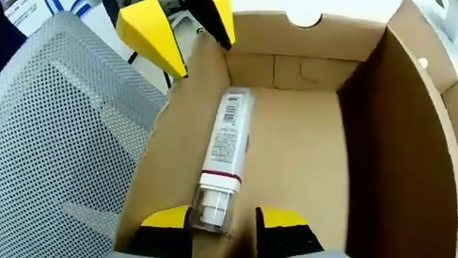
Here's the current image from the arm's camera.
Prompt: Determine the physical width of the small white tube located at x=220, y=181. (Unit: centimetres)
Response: 2.7 centimetres

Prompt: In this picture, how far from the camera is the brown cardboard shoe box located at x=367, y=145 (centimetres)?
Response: 14.2 centimetres

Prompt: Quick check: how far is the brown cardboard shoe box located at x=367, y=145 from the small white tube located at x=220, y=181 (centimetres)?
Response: 13.3 centimetres

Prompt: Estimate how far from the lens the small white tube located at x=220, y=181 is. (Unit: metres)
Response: 0.130 metres

